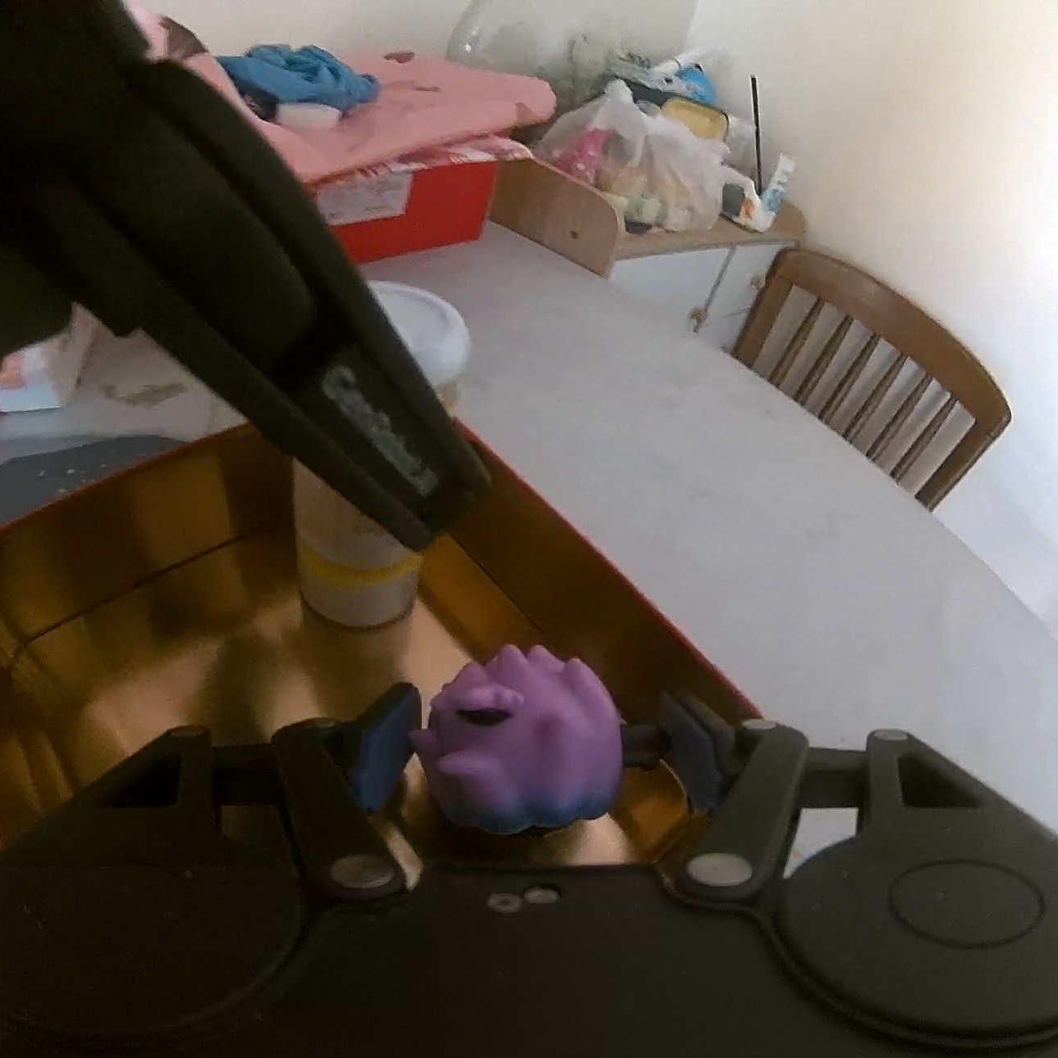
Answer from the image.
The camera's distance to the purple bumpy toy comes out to 0.118 m.
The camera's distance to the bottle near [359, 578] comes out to 0.185 m.
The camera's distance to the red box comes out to 0.399 m.
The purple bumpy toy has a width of 0.042 m.
